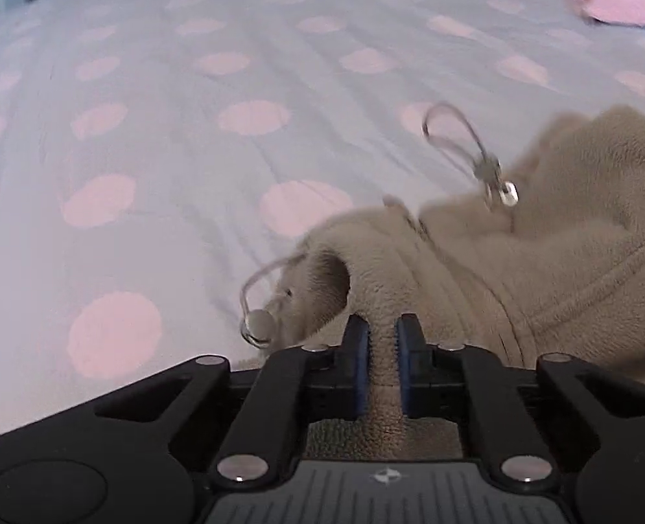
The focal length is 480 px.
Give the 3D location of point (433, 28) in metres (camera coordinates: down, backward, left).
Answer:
(-0.324, -0.604, -0.148)

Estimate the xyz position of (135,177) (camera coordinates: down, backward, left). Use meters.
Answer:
(-0.072, -0.409, 0.169)

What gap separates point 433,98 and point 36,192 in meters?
0.414

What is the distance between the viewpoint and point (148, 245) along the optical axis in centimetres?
35.4

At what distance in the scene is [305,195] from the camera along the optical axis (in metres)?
0.385

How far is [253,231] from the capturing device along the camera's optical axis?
14.22 inches

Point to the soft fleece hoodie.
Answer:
(579,246)

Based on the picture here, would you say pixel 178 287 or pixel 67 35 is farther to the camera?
pixel 67 35

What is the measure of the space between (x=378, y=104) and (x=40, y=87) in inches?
18.44

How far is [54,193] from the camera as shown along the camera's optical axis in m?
0.401

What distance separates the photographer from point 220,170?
41.1 cm

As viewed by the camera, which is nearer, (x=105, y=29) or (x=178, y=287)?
(x=178, y=287)

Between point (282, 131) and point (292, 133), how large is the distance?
0.48 inches

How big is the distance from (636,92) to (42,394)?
687 mm

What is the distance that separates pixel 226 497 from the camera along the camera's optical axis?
60 millimetres

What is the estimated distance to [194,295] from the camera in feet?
1.060

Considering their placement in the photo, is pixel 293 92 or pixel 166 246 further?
pixel 293 92

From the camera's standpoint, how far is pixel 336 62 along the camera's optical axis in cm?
53.9
